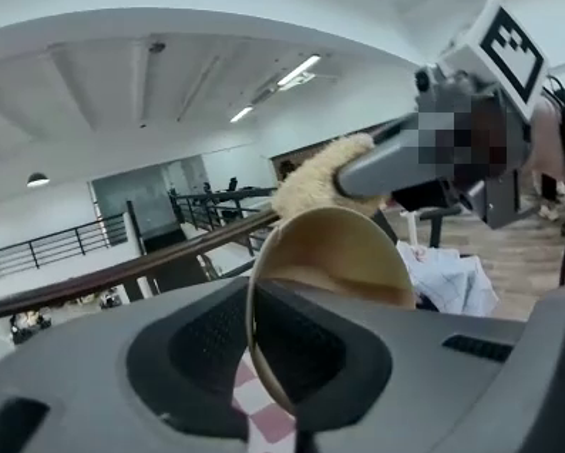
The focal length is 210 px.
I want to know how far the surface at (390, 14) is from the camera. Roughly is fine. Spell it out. seven feet
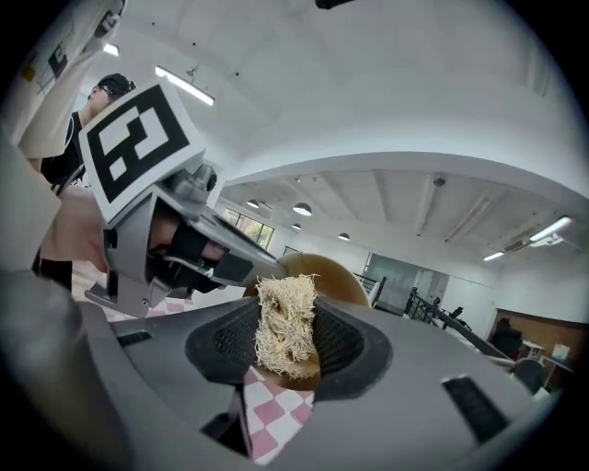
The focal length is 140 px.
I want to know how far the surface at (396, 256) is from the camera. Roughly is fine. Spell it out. seventeen feet
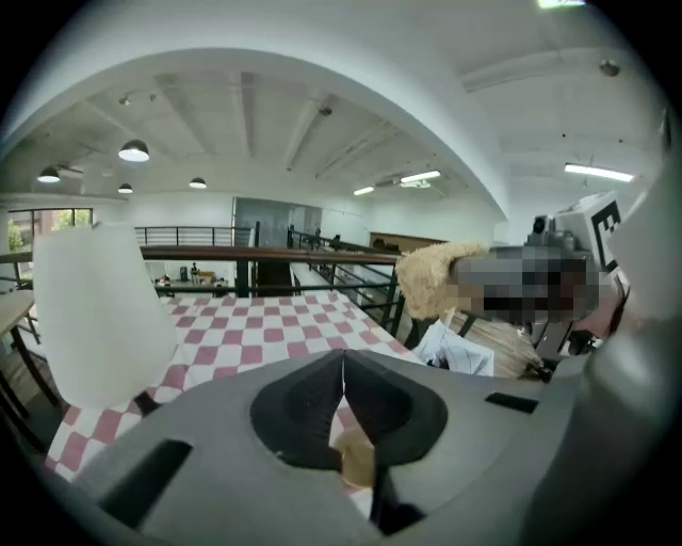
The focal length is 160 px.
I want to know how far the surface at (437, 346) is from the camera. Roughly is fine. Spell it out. three feet
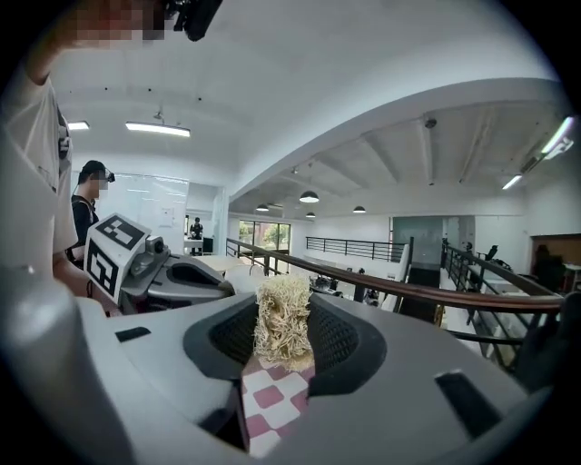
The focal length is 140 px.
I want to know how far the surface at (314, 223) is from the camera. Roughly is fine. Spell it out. twenty-eight feet
